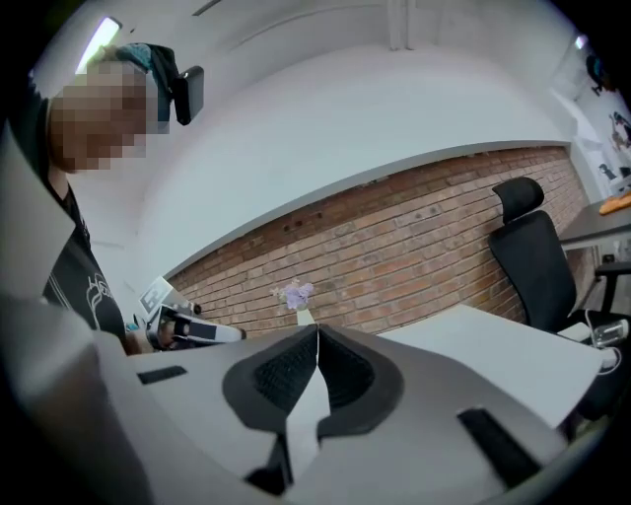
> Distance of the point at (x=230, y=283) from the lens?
Approx. 35.5 inches
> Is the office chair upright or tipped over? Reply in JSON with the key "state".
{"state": "upright"}
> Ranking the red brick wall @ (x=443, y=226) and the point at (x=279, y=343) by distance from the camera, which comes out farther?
The red brick wall @ (x=443, y=226)
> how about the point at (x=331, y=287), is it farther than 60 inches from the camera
No
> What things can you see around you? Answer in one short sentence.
I can see a person wearing a headset, a wall, a chair, a white tabletop, a small purple flower and my own gripper.
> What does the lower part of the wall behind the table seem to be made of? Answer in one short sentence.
It seems to be made of reddish-brown bricks.
